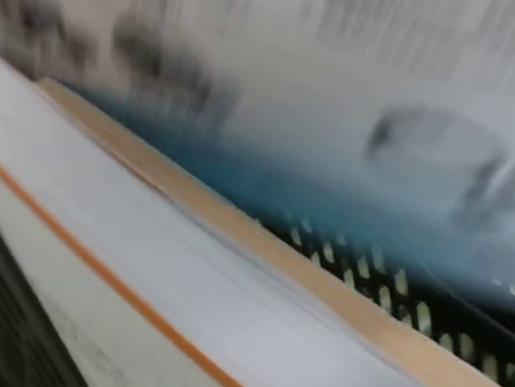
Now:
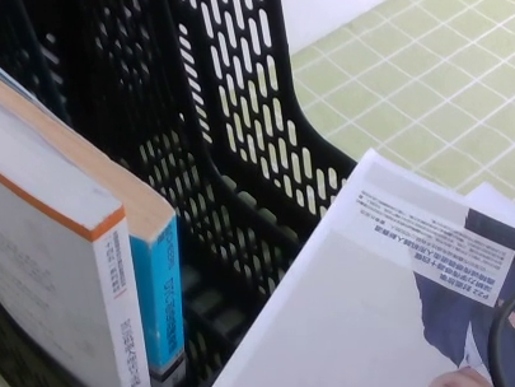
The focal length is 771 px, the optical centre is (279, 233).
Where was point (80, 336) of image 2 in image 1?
out of view
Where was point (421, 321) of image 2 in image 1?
out of view
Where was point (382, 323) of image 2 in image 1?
out of view
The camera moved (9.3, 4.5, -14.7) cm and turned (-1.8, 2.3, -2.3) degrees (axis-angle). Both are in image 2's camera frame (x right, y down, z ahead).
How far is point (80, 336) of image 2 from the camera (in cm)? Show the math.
Same point in image 1: out of view, so can't triangulate
Estimated depth ≈ 36.8 cm
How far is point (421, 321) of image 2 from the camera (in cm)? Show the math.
Same point in image 1: out of view, so can't triangulate
Estimated depth ≈ 45.8 cm
